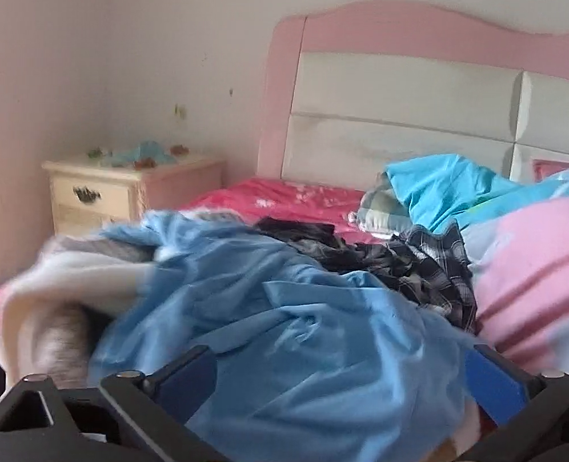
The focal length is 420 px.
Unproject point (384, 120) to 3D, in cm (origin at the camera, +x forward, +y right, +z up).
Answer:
(107.6, 25.6, 29.1)

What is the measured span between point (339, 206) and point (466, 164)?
36.0 cm

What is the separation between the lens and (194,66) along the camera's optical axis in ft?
4.64

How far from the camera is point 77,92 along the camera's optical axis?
152.3 centimetres

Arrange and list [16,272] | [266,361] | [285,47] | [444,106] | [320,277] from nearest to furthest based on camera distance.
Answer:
[266,361], [320,277], [444,106], [285,47], [16,272]

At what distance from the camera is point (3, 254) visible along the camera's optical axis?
4.485 feet

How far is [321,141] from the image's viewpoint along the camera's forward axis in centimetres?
117.3

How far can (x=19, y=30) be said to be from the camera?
1222 mm

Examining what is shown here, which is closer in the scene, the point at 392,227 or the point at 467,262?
the point at 467,262

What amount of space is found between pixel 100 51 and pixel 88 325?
1.66m

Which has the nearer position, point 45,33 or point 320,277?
point 320,277

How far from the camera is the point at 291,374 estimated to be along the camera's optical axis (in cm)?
23.2

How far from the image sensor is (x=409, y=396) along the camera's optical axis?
0.20m

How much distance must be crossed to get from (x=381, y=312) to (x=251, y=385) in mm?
92

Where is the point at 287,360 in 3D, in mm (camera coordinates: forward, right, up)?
(239, 0, -74)

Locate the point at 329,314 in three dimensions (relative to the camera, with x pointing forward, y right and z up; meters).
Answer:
(0.261, 0.027, -0.052)

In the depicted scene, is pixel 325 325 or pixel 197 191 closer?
pixel 325 325

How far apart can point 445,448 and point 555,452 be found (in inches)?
7.96

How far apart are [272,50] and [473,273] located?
3.359ft

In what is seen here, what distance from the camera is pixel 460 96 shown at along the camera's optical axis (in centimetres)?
96.9

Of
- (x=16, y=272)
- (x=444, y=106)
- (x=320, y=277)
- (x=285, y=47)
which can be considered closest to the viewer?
(x=320, y=277)

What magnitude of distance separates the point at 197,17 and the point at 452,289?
4.427 feet

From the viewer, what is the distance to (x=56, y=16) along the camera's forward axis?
1336mm
